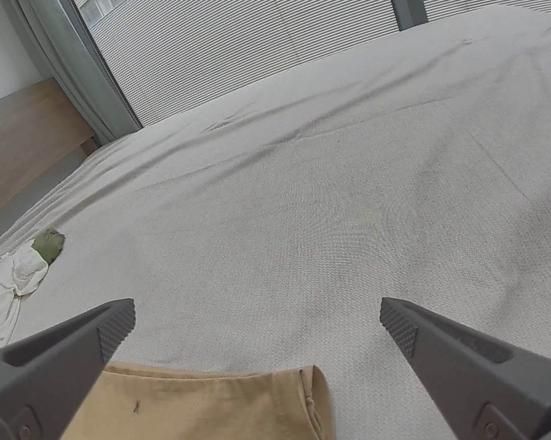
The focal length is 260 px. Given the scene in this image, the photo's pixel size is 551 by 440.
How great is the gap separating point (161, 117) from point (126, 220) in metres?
1.00

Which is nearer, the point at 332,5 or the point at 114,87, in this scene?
the point at 332,5

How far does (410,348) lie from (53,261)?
55.8 cm

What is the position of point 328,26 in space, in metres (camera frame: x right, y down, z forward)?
(0.227, -0.760, 0.879)

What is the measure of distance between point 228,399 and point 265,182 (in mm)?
237

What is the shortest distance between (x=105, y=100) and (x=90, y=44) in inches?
12.09

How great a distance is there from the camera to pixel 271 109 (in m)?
0.53

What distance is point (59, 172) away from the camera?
1.03 metres

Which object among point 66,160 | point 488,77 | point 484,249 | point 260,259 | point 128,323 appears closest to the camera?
point 128,323

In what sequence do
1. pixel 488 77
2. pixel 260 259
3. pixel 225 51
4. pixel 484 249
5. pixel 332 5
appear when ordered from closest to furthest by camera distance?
pixel 484 249 → pixel 260 259 → pixel 488 77 → pixel 332 5 → pixel 225 51

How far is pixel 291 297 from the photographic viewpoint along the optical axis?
0.632 feet

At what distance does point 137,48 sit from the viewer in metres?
0.98

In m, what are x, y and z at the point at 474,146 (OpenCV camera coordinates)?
(0.198, -0.064, 0.222)

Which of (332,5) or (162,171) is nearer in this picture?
(162,171)

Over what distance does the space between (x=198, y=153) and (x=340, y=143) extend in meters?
0.29

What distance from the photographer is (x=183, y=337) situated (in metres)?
0.20

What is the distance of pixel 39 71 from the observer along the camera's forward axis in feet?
2.99

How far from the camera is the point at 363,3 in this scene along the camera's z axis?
31.83 inches

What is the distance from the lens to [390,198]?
0.22 m

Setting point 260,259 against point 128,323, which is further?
point 260,259

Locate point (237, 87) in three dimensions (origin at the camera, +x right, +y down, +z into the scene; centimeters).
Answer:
(-16.6, -58.4, 107.4)

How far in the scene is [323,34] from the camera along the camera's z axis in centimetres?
90.2

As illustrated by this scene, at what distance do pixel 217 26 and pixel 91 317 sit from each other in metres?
1.19
